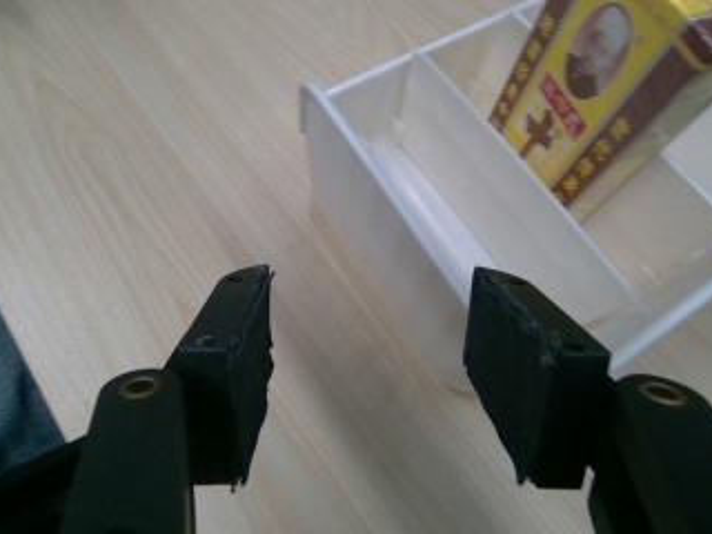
**Work out how far pixel 47,332 is from pixel 495,437. Give it in meters. No need to be exact. Use a full sentence.**
The 3D distance between pixel 47,332 and pixel 495,437 comes to 0.20 metres.

**Can you tell if pixel 174,268 is more than 0.15 metres away from the camera?**
Yes

**What's the camera's distance to pixel 368,45? Give it in meters. No need to be exact. Use a full sentence.**
Pixel 368,45 has a depth from the camera of 0.28 metres.

**Which has the lower depth value, pixel 530,452 or pixel 495,437? Use a full sentence.**
Out of pixel 530,452 and pixel 495,437, closest to the camera is pixel 530,452.

**So how far away from us is pixel 446,483 in this picture? Give it in meters. No need to be exact. Use a full sentence.**
Along the camera's viewing axis, pixel 446,483 is 0.20 metres out.

**Guess how far pixel 47,332 is from the lens. Give it in meters. No need to be exact. Use a full sentence.**
In this image, the depth of pixel 47,332 is roughly 0.20 metres.

